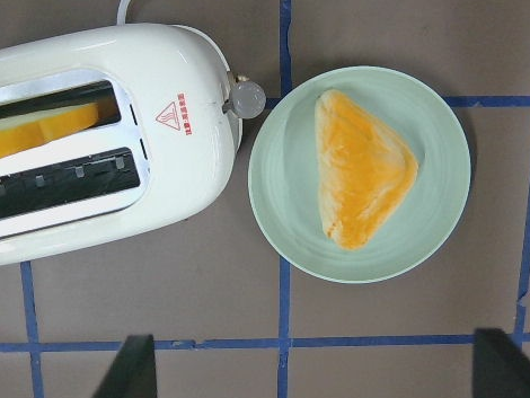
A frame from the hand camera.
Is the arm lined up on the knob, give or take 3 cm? no
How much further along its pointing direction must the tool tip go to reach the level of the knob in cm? 18.3 cm
